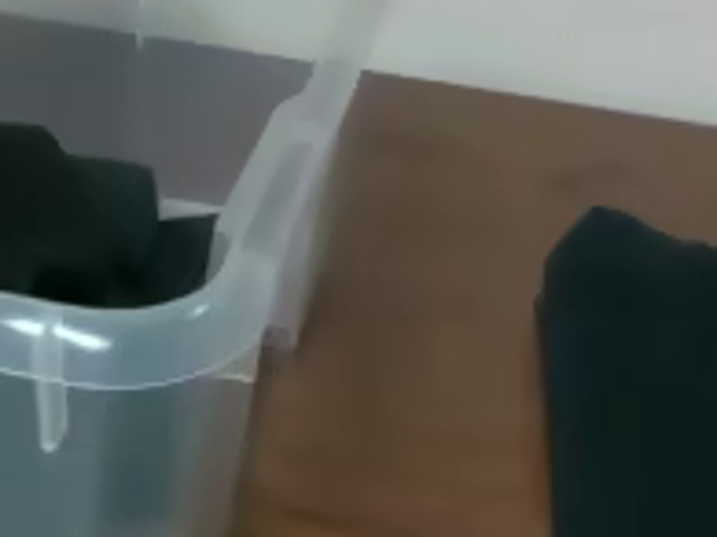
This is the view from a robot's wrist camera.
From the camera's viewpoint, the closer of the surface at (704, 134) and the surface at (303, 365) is the surface at (303, 365).
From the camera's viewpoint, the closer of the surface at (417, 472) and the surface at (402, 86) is the surface at (417, 472).
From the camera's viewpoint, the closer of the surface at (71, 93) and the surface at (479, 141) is the surface at (71, 93).
